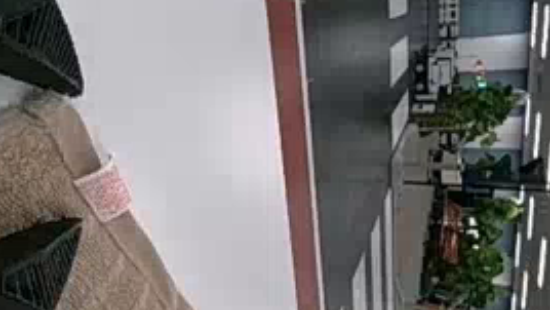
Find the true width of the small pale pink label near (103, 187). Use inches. 0.8 in.
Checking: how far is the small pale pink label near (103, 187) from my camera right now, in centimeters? 20.5 cm.
